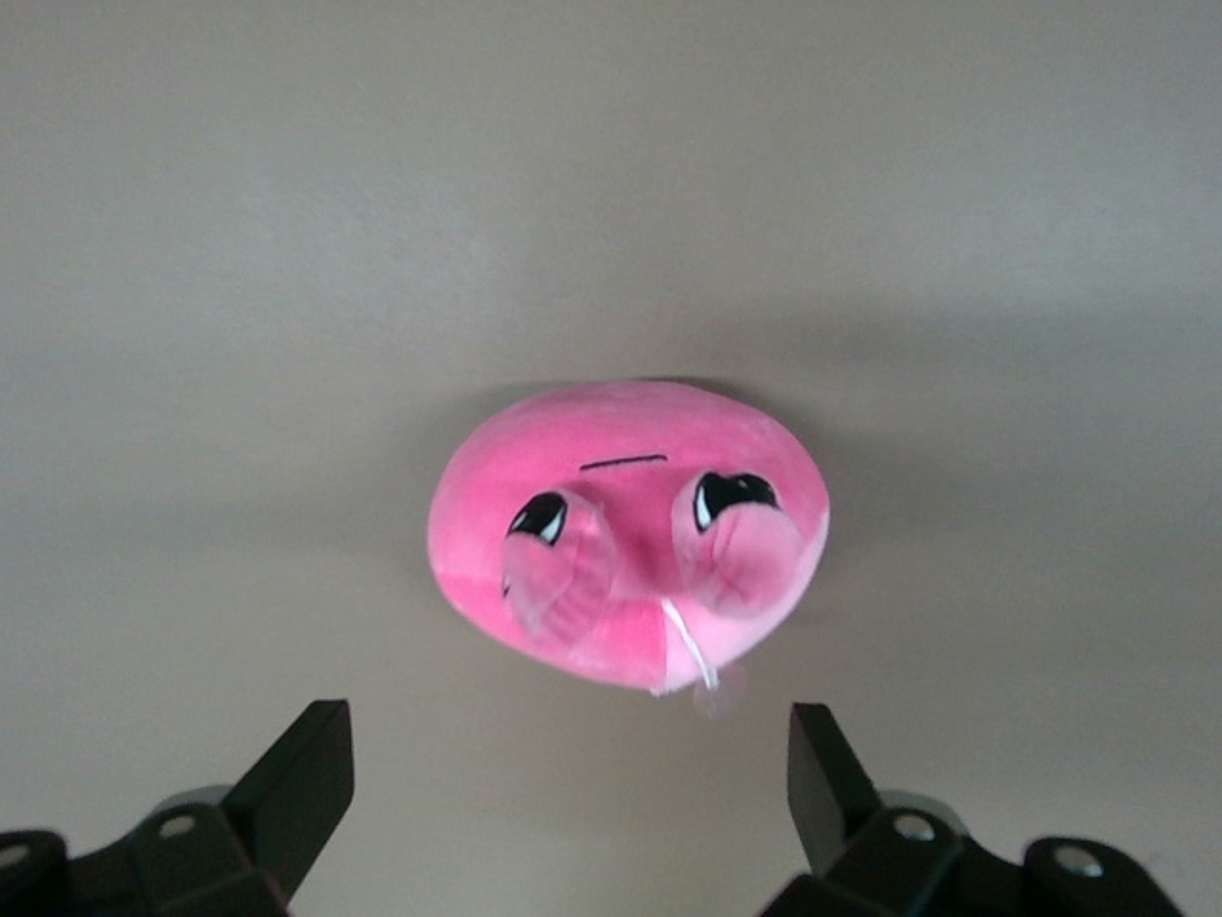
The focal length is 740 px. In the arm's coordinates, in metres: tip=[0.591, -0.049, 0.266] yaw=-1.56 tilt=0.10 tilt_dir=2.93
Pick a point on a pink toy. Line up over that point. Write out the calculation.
Pink toy: at (631, 530)
Spot straight below the gripper: (594, 586)
Error right in the image ≈ 0.013 m
Error up in the image ≈ 0.014 m
Image right, in the arm's axes = (cos(yaw), sin(yaw)) = (cos(-1.56), sin(-1.56)) = (0.011, -1.000)
Image up, in the arm's axes = (-sin(yaw), cos(yaw)) = (1.000, 0.011)
Move = error right × image right + error up × image up = 0.013 × (0.011, -1.000) + 0.014 × (1.000, 0.011) = (0.014, -0.013) m
Goal = tip + move = (0.591, -0.049) + (0.014, -0.013) = (0.605, -0.062) m
Length of the move = √(0.014² + (-0.013)²) = 0.019 m
Already lined up (within 0.02 m)? 0.019 < 0.02, so yes
